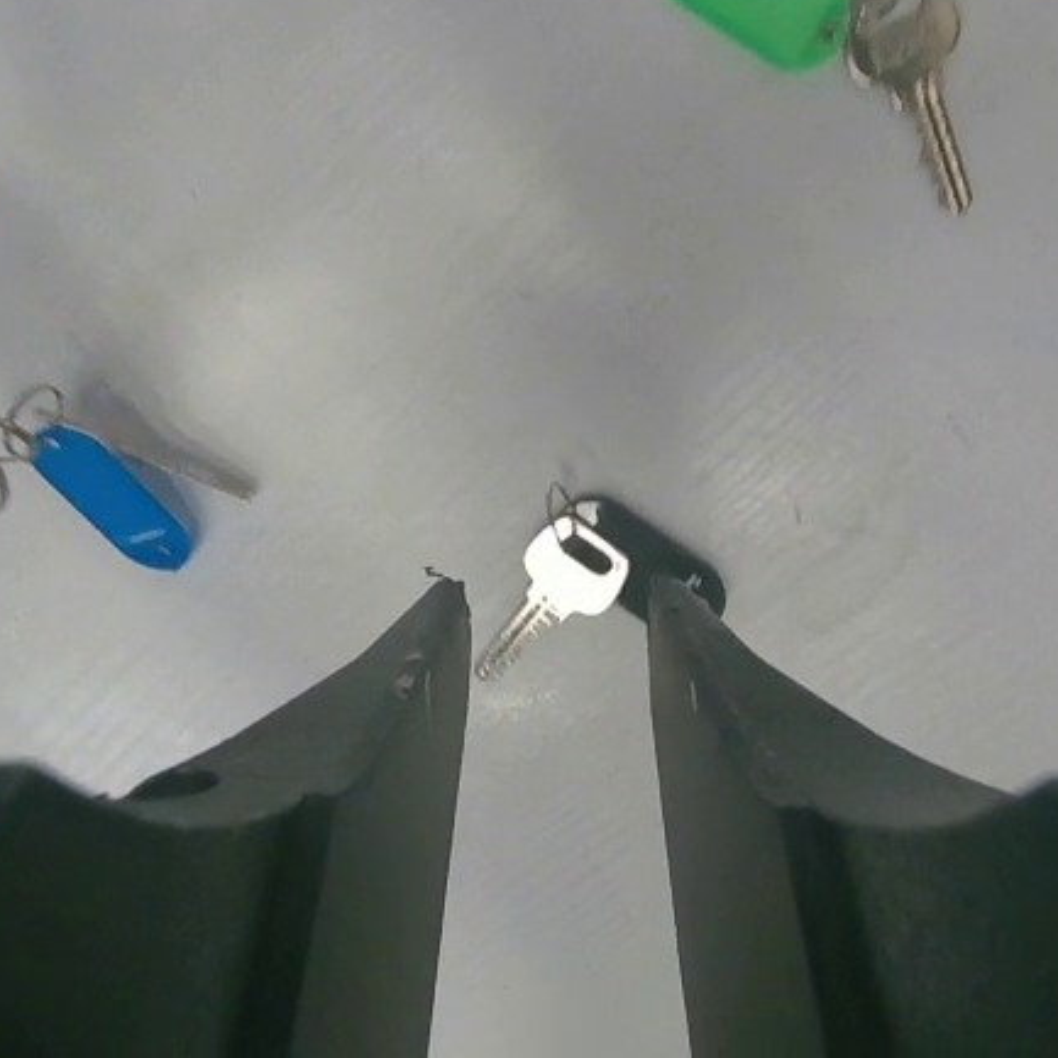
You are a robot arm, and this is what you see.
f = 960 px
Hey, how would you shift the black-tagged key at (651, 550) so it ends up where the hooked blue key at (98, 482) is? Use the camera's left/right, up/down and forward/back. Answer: left: 13.4 centimetres; up: 1.7 centimetres; back: 1.2 centimetres
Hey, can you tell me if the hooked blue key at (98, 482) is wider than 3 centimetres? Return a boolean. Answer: false
